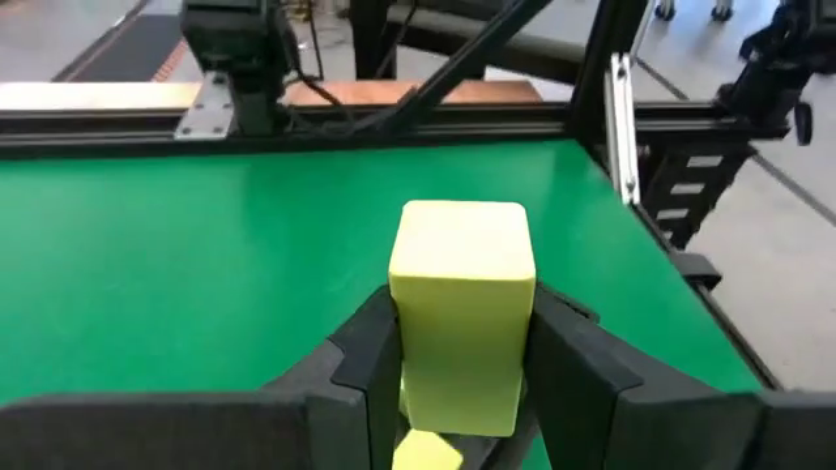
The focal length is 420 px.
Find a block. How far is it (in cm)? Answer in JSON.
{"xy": [463, 274], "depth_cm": 8.5}
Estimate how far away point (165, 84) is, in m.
0.523
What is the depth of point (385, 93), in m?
0.529
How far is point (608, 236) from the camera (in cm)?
37.2
